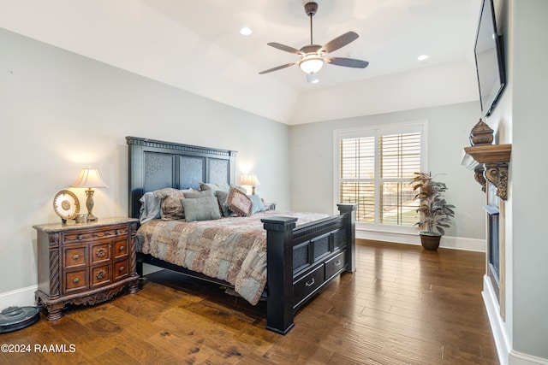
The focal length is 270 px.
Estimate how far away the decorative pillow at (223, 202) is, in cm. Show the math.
Endpoints: (220, 190), (228, 216)
True span ≈ 39.7 cm
Span in pixels = √((228 - 220)² + (216 - 190)²) = 27 px
Depth = focal length × true span / span in pixels = 270 × 39.7 / 27 = 397.0 cm
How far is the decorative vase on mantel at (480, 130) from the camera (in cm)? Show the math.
Endpoints: (480, 118), (480, 145)
True span ≈ 20.6 cm
Span in pixels = 145 - 118 = 27 px
Depth = focal length × true span / span in pixels = 270 × 20.6 / 27 = 206.0 cm
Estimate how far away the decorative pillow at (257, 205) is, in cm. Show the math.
Endpoints: (255, 194), (258, 212)
True span ≈ 30.5 cm
Span in pixels = √((258 - 255)² + (212 - 194)²) = 18 px
Depth = focal length × true span / span in pixels = 270 × 30.5 / 18 = 457.5 cm
